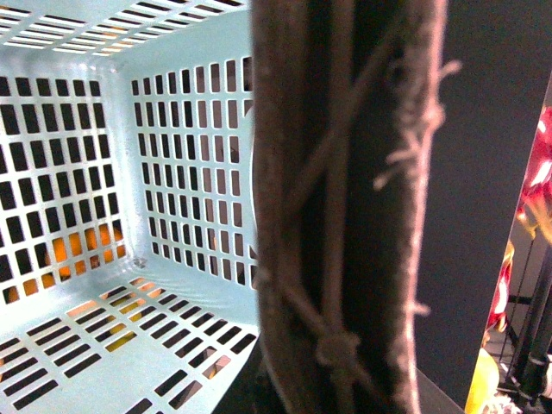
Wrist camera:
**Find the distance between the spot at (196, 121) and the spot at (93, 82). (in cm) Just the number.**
9.7

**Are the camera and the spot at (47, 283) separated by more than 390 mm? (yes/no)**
No.

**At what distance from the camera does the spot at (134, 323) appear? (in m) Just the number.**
0.287

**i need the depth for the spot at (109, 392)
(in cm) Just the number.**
22.8

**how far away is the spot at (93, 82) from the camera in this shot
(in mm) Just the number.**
294

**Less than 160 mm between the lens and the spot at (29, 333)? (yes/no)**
No.

